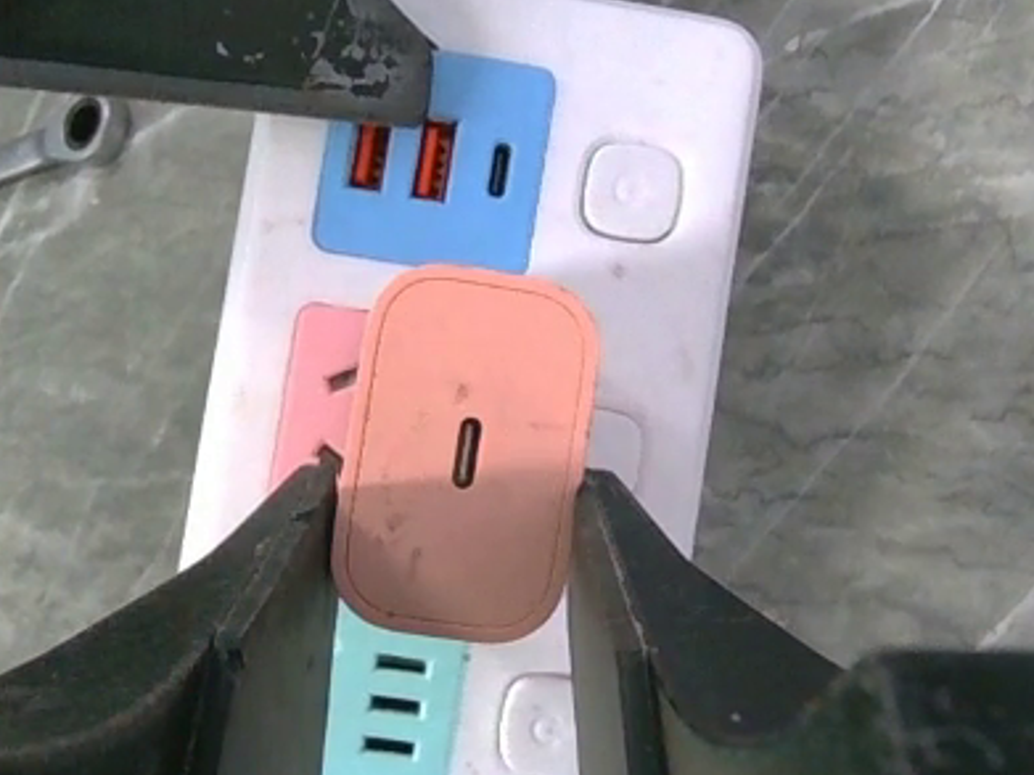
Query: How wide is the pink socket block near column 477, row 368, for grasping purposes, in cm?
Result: 2.7 centimetres.
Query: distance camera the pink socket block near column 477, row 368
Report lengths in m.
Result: 0.133 metres.
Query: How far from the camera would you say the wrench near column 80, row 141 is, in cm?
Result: 32.8 centimetres.
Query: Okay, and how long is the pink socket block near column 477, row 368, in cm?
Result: 4.2 centimetres.
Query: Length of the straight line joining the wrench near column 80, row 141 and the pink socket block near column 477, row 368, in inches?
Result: 9.3 inches.
